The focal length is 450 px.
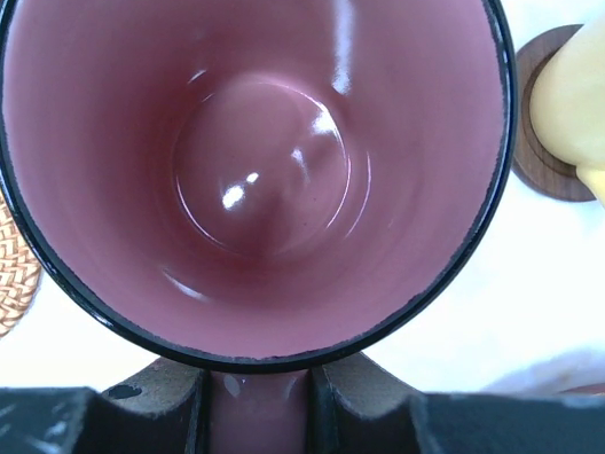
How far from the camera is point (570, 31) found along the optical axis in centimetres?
23.8

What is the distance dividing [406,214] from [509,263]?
0.163 m

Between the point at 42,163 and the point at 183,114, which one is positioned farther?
the point at 183,114

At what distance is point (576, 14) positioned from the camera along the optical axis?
0.799ft

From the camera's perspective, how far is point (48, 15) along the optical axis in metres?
0.074

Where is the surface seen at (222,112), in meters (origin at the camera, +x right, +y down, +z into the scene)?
(-0.023, -0.033, 0.131)

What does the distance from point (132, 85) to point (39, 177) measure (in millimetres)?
37

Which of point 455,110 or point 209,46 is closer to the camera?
point 455,110

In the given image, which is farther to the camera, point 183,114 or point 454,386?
point 454,386

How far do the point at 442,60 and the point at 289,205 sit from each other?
0.199 feet

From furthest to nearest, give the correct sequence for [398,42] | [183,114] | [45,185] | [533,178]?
[533,178] > [183,114] > [398,42] > [45,185]

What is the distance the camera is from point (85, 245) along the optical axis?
0.079 m

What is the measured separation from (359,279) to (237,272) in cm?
3.9

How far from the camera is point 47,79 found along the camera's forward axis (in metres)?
0.077

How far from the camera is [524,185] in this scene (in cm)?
23.9

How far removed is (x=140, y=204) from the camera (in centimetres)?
10.8

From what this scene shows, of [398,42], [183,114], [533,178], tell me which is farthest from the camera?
[533,178]

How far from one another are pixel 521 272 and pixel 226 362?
0.210 meters

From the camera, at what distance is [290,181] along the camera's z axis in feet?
0.437

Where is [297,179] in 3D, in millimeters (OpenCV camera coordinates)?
(-2, -14, 133)

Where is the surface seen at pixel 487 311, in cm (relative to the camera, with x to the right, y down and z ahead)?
(9.6, 4.4, 23.6)

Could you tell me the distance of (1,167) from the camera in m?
0.068

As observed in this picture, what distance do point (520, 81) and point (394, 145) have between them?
0.158 metres
